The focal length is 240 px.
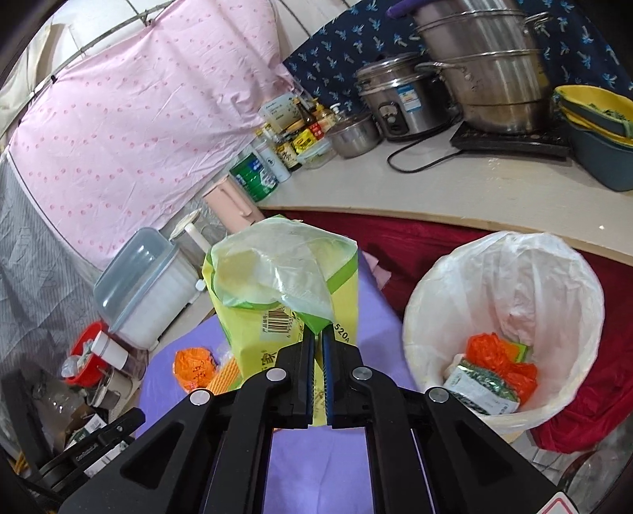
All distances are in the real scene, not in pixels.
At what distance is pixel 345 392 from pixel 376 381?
11 mm

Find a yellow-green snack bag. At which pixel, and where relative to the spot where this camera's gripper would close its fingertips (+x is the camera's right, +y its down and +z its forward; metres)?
(276, 300), offset (-0.022, -0.020, -0.010)

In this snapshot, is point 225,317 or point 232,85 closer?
point 225,317

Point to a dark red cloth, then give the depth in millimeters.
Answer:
(395, 245), 639 millimeters

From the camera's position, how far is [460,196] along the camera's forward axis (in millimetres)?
363

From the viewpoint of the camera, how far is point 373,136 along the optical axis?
0.718 metres

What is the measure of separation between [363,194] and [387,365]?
0.393 m

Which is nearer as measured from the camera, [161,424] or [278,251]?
[161,424]

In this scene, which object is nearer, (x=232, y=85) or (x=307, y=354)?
(x=307, y=354)

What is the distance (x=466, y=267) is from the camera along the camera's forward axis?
307 mm

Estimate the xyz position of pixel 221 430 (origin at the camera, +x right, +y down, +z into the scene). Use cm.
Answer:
(-3.3, 5.6, 6.4)

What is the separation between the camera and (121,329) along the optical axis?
23.72 inches

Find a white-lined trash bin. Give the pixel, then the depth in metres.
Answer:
(506, 316), 0.333 metres

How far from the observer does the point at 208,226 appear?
38.00 inches

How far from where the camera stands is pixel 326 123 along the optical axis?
0.950 meters

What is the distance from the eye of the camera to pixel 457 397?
0.901ft

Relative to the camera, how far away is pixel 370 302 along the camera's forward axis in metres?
0.369

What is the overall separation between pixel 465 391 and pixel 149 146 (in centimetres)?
117.1

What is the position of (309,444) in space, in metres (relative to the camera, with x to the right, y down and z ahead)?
(-0.010, 0.223, 0.247)

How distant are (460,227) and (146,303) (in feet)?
2.881
